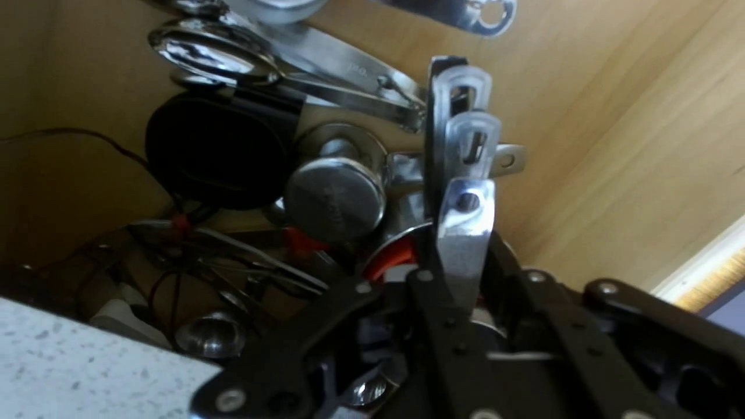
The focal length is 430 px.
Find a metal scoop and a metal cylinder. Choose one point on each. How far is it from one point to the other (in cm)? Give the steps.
Metal scoop: pixel (212, 56), depth ≈ 17.2 cm
Metal cylinder: pixel (334, 198), depth ≈ 18.8 cm
Gap across the image ≈ 7.4 cm
Depth gap = 18.8 − 17.2 = 1.6 cm
Total distance = √(gap across the image² + depth gap²) = √(7.4² + 1.6²) = 7.6 cm
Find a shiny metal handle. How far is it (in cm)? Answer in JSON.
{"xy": [465, 213], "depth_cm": 15.7}
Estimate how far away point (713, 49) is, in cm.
17.8
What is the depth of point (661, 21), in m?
0.185
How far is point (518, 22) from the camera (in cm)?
18.2
